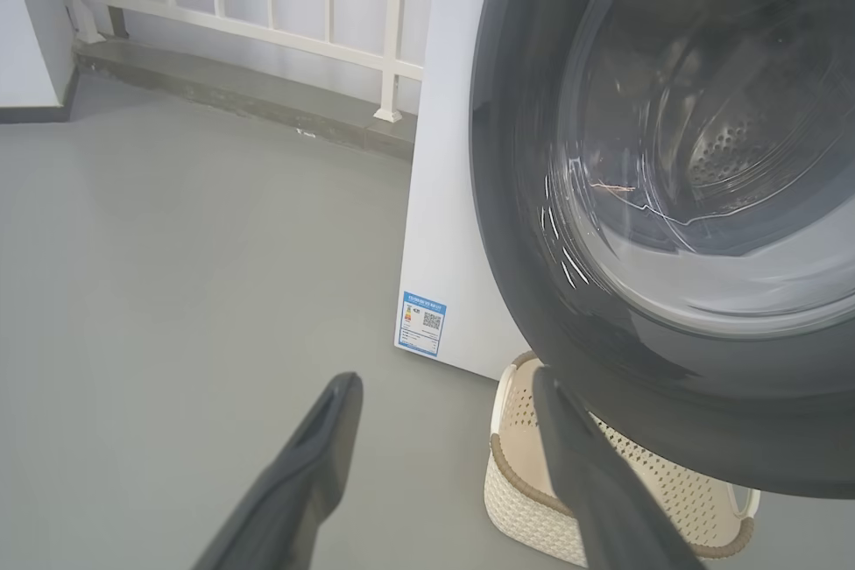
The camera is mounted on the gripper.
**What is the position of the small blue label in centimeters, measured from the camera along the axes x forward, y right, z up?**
(59.4, -5.1, -1.2)

